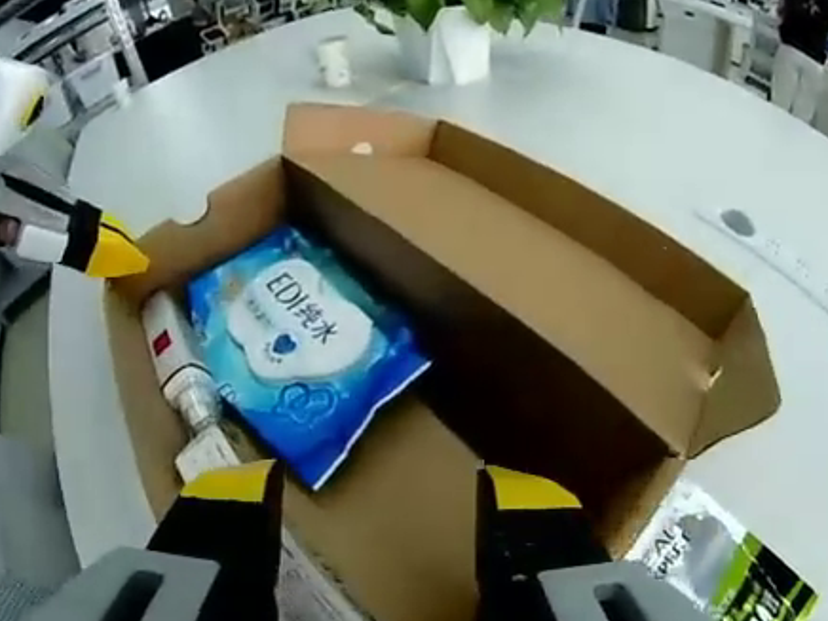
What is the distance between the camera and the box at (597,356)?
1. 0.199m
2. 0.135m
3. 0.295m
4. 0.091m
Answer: 2.
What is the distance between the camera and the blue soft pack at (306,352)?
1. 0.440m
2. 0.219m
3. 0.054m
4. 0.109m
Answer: 2.
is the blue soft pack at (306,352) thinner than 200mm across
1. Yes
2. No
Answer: 1.
